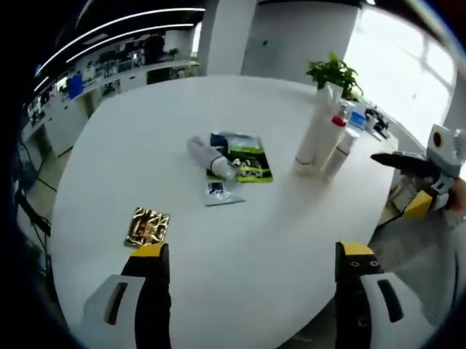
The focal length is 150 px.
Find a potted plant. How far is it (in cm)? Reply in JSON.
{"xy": [333, 70], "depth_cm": 68.6}
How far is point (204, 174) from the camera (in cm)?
26.2
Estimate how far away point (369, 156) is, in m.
0.460
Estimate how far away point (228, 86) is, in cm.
70.6
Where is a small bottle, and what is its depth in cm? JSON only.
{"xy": [211, 159], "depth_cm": 25.0}
